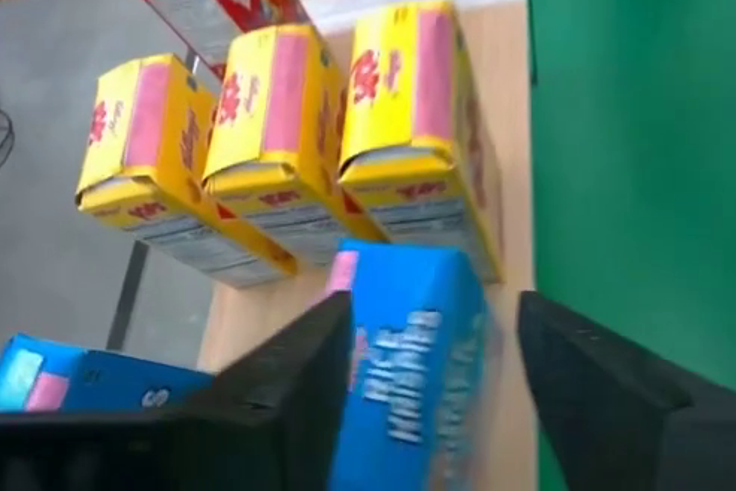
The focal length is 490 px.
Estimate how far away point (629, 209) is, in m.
0.395
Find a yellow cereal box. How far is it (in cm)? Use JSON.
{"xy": [270, 176], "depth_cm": 17.1}
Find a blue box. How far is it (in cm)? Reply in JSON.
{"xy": [51, 376], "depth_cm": 16.3}
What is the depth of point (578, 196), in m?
0.413
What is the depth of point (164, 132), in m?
0.203
